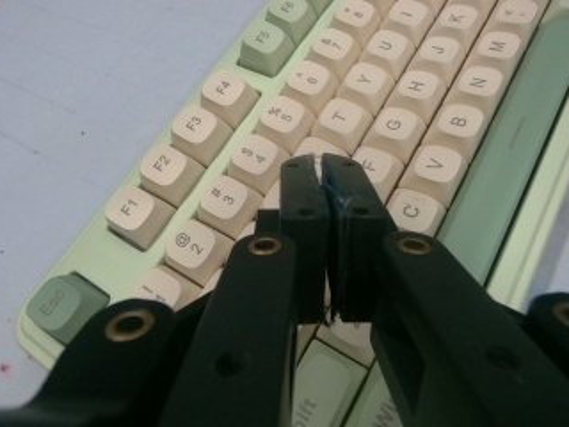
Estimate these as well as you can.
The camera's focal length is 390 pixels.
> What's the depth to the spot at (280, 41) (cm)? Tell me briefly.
The z-distance from the camera to the spot at (280, 41) is 15.5 cm.
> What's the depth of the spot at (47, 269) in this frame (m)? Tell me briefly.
Relative to the camera, the spot at (47, 269) sits at a depth of 0.178 m.
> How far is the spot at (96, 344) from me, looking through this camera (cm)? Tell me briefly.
The spot at (96, 344) lies at roughly 5.9 cm from the camera.
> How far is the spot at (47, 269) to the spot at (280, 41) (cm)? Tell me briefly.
Straight-line distance, the spot at (47, 269) to the spot at (280, 41): 14.5 cm.
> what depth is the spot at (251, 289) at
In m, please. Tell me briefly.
The distance from the camera to the spot at (251, 289) is 0.066 m.
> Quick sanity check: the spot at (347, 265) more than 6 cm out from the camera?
Yes.
